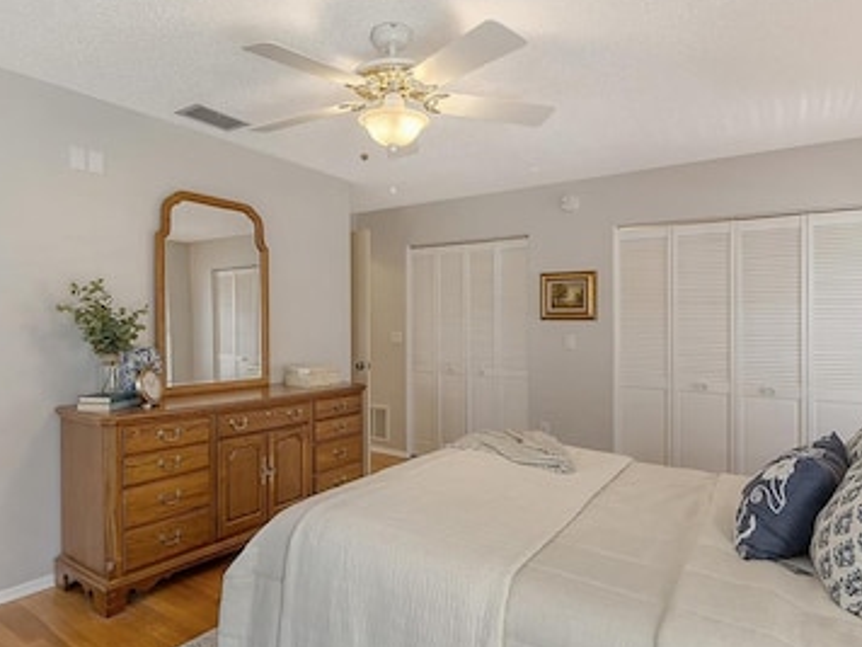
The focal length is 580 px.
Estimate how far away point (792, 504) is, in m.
1.497
